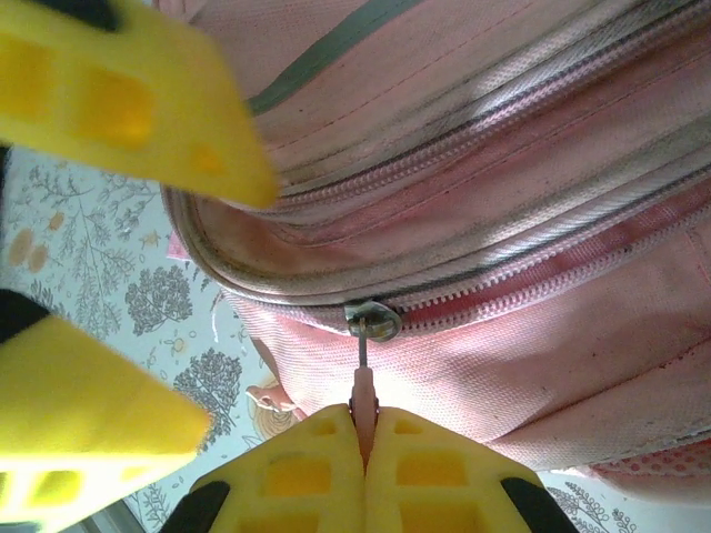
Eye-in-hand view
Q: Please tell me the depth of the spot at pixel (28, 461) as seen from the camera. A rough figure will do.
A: About 0.08 metres from the camera.
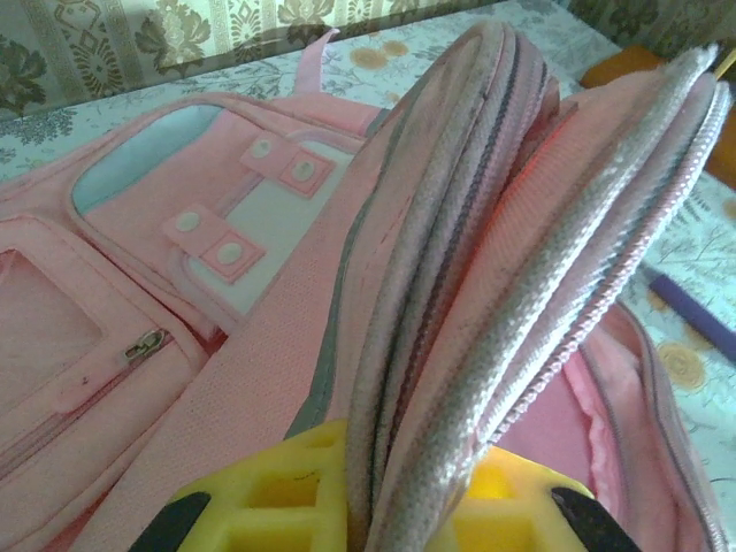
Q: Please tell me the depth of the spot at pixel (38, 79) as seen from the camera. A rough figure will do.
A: About 0.36 metres from the camera.
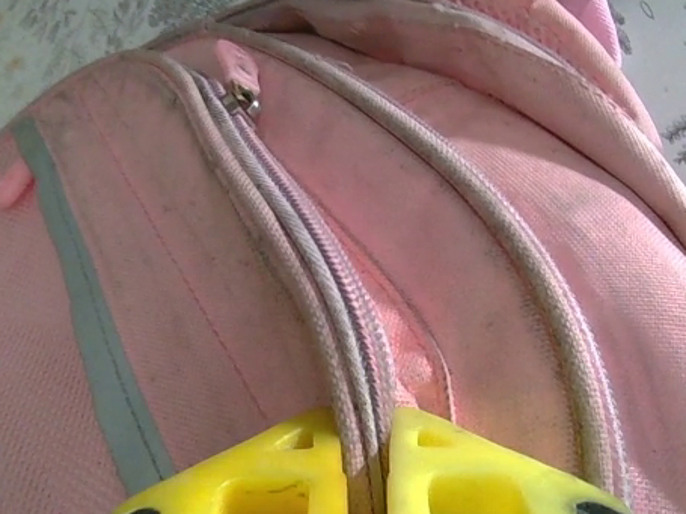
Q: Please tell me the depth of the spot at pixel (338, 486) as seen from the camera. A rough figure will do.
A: About 0.07 metres from the camera.
